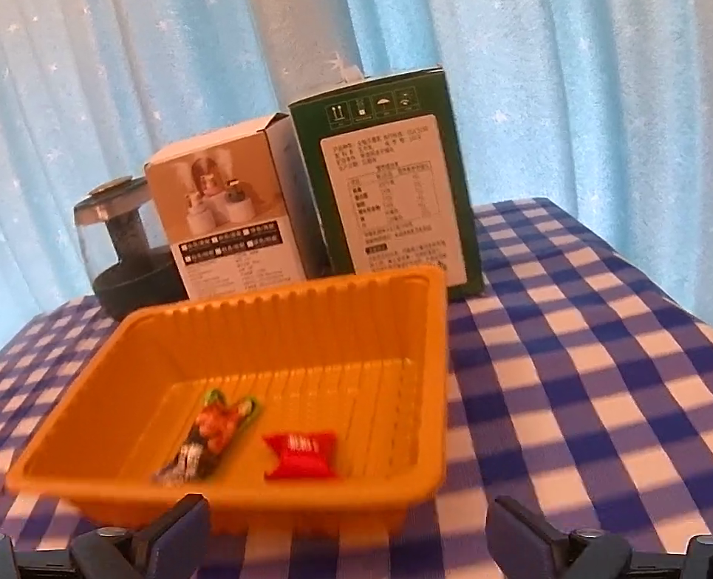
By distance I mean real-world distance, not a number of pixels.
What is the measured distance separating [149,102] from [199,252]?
1.293ft

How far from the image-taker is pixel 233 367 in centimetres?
44.3

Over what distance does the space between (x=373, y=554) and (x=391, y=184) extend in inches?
11.26

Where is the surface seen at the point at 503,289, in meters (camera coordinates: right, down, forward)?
(0.133, -0.002, 0.490)

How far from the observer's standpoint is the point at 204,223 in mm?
540

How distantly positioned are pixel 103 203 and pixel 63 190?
451 millimetres

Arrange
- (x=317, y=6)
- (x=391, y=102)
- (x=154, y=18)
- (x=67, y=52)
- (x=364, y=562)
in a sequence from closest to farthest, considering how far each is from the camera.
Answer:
(x=364, y=562), (x=391, y=102), (x=317, y=6), (x=154, y=18), (x=67, y=52)

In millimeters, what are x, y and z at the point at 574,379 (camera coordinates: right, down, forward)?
(148, 58, 350)

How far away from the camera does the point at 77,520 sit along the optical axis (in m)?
0.331

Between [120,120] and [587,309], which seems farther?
[120,120]

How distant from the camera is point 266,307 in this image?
0.422m

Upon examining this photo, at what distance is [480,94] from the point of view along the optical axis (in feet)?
2.220

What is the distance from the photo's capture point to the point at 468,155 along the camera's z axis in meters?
0.720

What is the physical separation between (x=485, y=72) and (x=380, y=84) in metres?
0.313

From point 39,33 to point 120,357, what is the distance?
0.729 m

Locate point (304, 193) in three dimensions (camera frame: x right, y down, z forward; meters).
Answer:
(-0.054, -0.101, 0.577)

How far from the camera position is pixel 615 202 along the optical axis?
0.743m

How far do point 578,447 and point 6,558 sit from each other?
30.0 cm

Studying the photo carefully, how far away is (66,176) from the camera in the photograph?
3.010 feet

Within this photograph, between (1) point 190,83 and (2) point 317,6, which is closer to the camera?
(2) point 317,6

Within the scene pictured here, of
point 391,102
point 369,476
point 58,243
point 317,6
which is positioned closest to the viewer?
point 369,476

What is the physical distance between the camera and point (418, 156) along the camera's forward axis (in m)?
0.435

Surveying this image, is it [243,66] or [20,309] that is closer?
[243,66]
